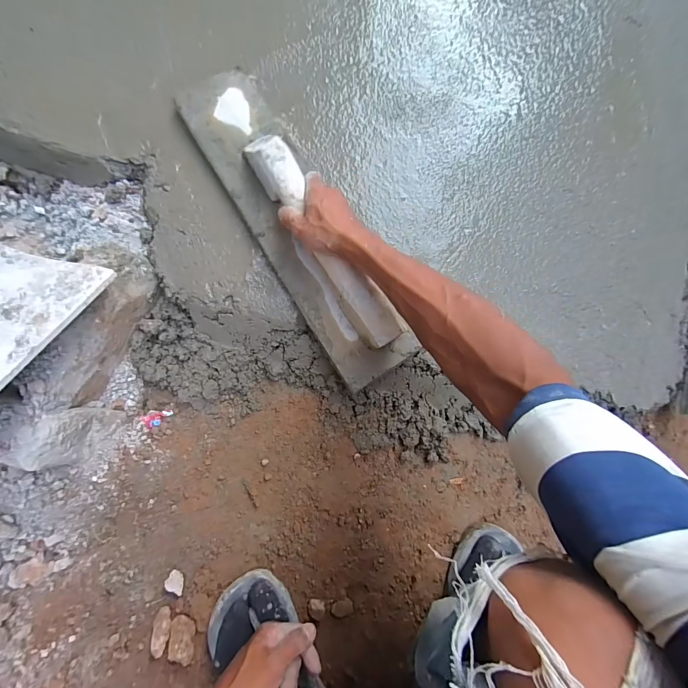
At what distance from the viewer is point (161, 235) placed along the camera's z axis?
1.578 feet

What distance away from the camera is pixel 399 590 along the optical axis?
0.50 m

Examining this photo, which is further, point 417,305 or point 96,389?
point 96,389

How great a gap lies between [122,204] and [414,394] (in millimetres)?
514

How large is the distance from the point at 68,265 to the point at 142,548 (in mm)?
390

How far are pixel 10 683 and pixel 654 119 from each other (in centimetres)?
127.9

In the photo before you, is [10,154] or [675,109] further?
[675,109]

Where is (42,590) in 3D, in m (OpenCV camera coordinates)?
(-0.416, 0.340, 0.472)

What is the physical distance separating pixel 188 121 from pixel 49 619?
0.71 meters

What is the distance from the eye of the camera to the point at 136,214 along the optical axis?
1.646ft

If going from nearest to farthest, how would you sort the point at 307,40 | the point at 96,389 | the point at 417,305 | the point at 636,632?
the point at 636,632, the point at 417,305, the point at 96,389, the point at 307,40

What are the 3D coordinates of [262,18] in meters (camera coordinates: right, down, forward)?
(-0.124, -0.495, 0.521)

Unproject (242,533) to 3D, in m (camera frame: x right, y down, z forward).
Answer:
(-0.146, 0.272, 0.492)

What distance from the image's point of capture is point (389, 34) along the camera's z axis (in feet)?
1.76

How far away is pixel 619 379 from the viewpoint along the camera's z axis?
1.758 feet

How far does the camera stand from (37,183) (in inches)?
20.02

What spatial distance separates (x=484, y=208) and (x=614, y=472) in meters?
0.44

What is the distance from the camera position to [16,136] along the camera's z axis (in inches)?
18.40

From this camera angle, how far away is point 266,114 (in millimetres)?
499

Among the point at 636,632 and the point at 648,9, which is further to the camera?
the point at 648,9

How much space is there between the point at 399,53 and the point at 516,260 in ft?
1.22

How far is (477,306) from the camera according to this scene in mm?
311

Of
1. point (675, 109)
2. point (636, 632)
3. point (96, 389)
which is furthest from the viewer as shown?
point (675, 109)
